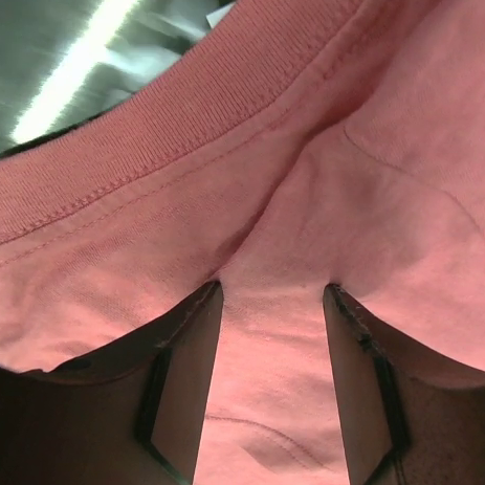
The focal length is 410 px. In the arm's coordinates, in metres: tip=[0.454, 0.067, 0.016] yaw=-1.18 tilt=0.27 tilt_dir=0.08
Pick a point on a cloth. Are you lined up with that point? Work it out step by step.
Cloth: at (397, 142)
Where the gripper would land: (269, 293)
Offset right in the image ~ 0.041 m
Offset up in the image ~ 0.053 m
Image right, in the arm's axes = (cos(yaw), sin(yaw)) = (cos(-1.18), sin(-1.18)) = (0.381, -0.925)
Image up, in the arm's axes = (-sin(yaw), cos(yaw)) = (0.925, 0.381)
Move = offset right * image right + offset up * image up = 0.041 * (0.381, -0.925) + 0.053 * (0.925, 0.381) = (0.065, -0.018) m
Target = tip + move = (0.454, 0.067) + (0.065, -0.018) = (0.519, 0.049) m
Distance to move = sqrt(0.065**2 + (-0.018)**2) = 0.067 m
Lined up (within 0.02 m)? 0.067 >= 0.02, so no
